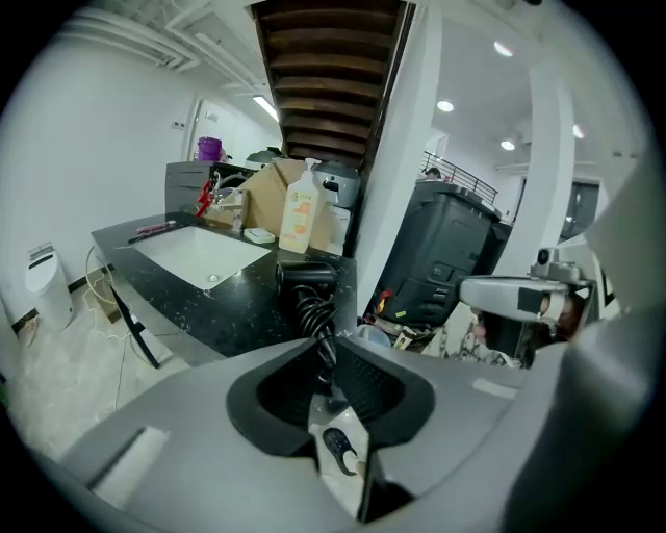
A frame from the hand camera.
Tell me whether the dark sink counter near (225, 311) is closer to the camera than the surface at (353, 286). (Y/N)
Y
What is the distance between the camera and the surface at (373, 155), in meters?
approx. 2.068m
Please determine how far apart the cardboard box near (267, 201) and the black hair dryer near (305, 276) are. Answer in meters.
approx. 0.425m
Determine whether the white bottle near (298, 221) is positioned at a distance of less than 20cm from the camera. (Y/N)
N
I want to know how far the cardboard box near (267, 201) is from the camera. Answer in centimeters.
approx. 55.8cm
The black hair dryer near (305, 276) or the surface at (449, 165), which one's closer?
the black hair dryer near (305, 276)
